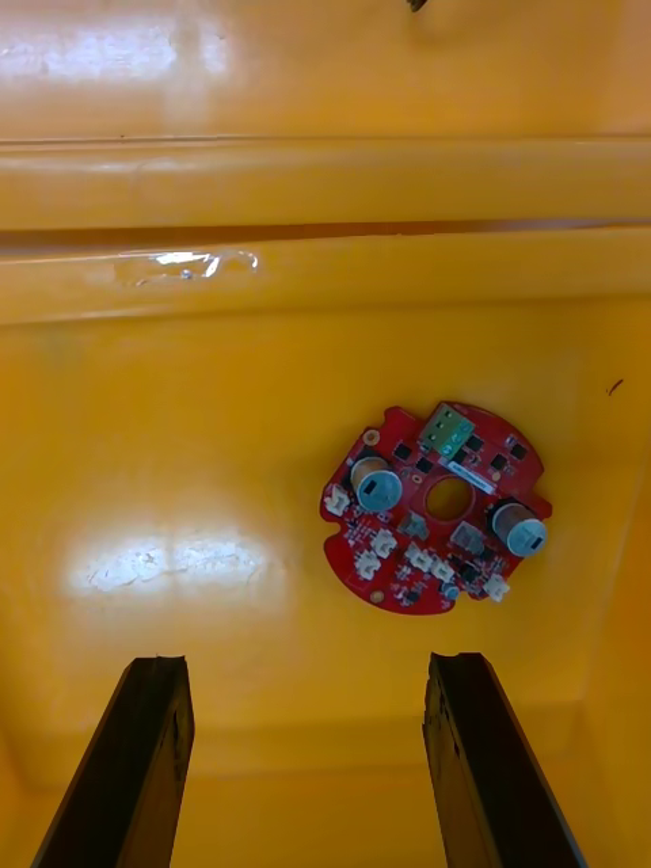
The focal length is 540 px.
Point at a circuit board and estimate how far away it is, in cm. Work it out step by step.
Pixel: (434, 509)
Endpoints: (325, 520), (540, 497)
Apparent span = √((540 − 325)² + (520 − 497)²) = 216 px
Physical span ≈ 8.7 cm
Depth = focal length × physical span ÷ apparent span = 540 × 8.7 ÷ 216 = 21.8 cm
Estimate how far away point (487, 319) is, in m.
0.186
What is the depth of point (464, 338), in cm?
18.9
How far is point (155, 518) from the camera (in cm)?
21.5
